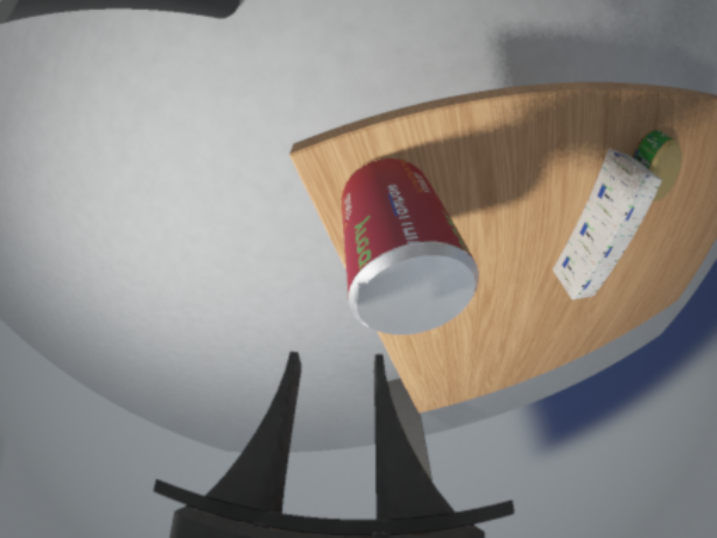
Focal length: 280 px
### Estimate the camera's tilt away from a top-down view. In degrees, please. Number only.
44

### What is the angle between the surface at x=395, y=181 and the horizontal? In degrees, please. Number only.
90

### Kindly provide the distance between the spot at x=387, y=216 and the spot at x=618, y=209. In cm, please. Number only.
25.3

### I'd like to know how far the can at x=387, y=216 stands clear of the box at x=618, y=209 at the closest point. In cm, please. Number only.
19.8

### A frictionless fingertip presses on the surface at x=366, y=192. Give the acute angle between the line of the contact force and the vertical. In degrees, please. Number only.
90

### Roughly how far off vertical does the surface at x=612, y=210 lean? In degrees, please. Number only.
0

